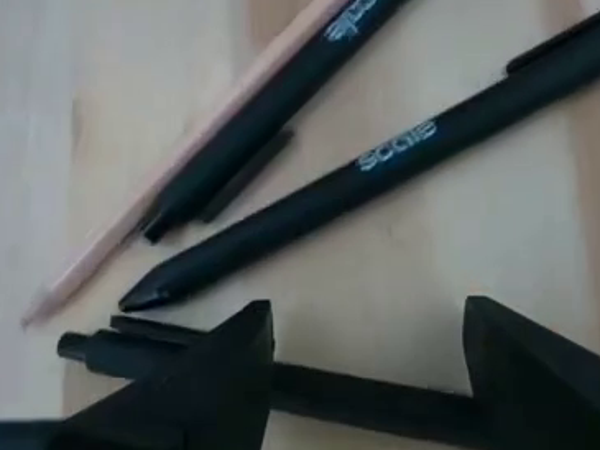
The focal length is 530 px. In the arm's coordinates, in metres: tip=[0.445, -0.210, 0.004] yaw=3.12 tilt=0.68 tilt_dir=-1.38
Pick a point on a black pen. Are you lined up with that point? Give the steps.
Black pen: at (355, 396)
Spot straight below the gripper: (377, 328)
Offset right in the picture ≈ -0.004 m
Offset up in the picture ≈ -0.014 m
Picture right, in the arm's axes = (cos(yaw), sin(yaw)) = (cos(3.12), sin(3.12)) = (-1.000, 0.022)
Picture up, in the arm's axes = (-sin(yaw), cos(yaw)) = (-0.022, -1.000)
Move = offset right * picture right + offset up * picture up = -0.004 * (-1.000, 0.022) + (-0.014) * (-0.022, -1.000) = (0.004, 0.014) m
Goal = tip + move = (0.445, -0.210) + (0.004, 0.014) = (0.449, -0.196) m
Distance to move = sqrt(0.004^2 + 0.014^2) = 0.015 m
Lined up (within 0.02 m)? 0.015 < 0.02, so yes
